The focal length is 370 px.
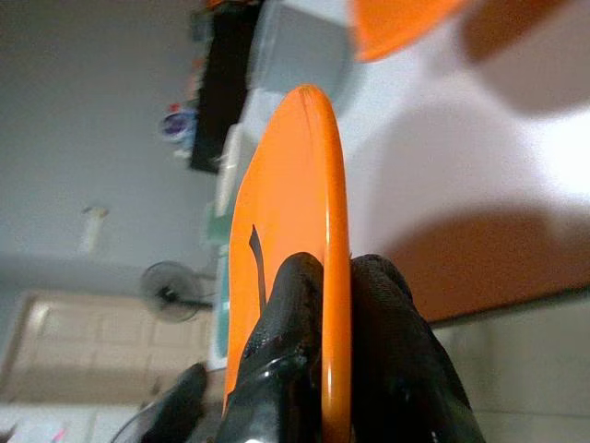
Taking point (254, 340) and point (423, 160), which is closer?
point (254, 340)

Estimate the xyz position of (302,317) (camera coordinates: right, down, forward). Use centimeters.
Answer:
(0.2, 1.7, 6.5)

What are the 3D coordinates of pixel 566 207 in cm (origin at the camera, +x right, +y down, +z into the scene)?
(8.7, -0.4, 11.8)

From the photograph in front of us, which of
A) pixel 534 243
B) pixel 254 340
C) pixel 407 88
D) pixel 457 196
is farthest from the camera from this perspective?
pixel 407 88

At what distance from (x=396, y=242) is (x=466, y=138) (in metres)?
0.066

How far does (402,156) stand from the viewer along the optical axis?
21.5 centimetres

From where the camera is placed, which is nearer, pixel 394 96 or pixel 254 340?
pixel 254 340

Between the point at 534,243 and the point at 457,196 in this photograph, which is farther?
the point at 457,196

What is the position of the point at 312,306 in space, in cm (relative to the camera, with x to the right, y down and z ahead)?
(0.4, 1.6, 6.7)

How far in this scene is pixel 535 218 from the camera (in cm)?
12.9

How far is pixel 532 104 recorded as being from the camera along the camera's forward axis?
13.7cm

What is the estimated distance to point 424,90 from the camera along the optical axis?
20.5 centimetres

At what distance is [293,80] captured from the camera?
0.347 meters

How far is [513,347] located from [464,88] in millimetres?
115

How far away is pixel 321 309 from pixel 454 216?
0.122 m

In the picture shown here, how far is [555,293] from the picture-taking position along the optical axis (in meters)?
0.121

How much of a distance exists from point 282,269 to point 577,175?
0.100 m

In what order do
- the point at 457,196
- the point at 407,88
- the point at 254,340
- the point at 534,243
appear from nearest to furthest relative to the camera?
the point at 254,340 < the point at 534,243 < the point at 457,196 < the point at 407,88

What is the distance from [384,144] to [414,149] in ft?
0.114

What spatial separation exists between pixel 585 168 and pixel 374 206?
127 millimetres

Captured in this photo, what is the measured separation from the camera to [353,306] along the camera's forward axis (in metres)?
0.069

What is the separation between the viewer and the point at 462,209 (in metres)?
0.164

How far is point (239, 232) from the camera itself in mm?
242
